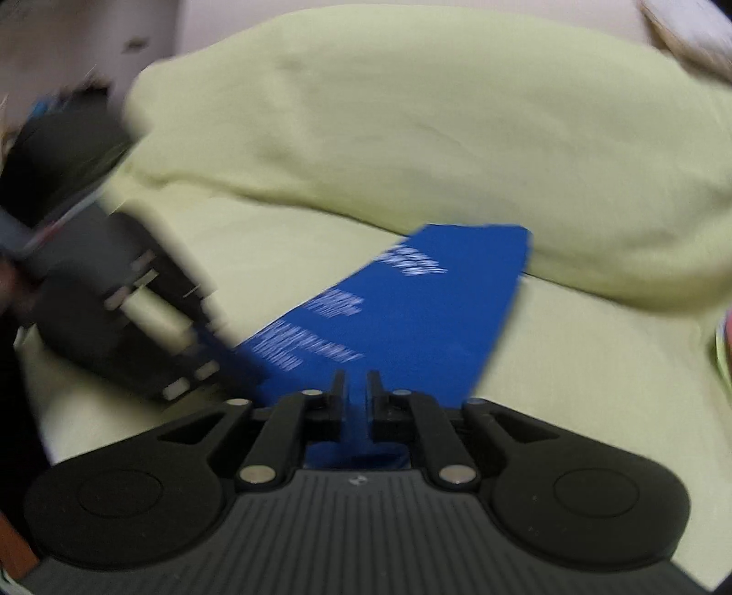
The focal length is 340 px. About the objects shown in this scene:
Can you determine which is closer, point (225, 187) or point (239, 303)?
point (239, 303)

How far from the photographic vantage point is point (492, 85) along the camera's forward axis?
1.333 ft

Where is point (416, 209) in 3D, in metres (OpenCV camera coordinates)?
(0.092, -0.142, 0.542)

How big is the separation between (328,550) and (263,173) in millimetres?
768

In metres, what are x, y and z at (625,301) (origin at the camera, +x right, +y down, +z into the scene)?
(0.417, 0.008, 0.421)

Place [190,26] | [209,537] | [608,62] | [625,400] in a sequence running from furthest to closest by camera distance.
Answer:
[190,26] → [608,62] → [625,400] → [209,537]

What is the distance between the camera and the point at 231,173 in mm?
750

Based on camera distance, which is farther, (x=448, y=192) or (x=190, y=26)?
(x=190, y=26)

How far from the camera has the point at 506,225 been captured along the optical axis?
0.466 metres

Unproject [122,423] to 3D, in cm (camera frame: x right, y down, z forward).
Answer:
(-16.2, 8.6, 18.0)

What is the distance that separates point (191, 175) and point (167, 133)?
8.02 inches

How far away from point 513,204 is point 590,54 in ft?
0.923

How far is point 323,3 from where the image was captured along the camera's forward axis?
76.4cm

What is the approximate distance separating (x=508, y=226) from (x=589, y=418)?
29.6 cm

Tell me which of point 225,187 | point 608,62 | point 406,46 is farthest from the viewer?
point 225,187

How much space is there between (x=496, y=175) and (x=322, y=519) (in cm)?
50.1

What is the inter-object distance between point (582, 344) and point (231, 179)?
30.95 inches

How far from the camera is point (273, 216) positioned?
0.627m

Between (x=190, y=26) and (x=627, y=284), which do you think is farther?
(x=190, y=26)

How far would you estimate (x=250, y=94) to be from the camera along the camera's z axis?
0.652m

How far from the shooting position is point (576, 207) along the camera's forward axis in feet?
1.312

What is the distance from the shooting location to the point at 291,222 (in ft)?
1.964

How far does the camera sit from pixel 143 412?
0.193 m
